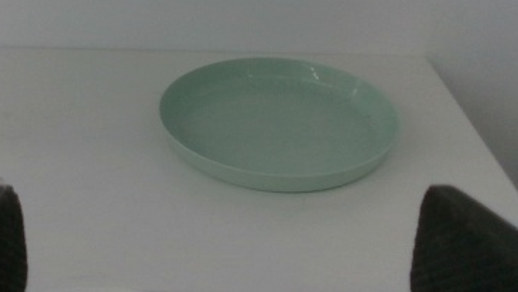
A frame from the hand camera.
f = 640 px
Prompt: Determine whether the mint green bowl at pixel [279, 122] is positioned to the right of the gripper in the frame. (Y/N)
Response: Y

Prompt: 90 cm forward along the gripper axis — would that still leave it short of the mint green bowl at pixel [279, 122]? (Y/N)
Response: N

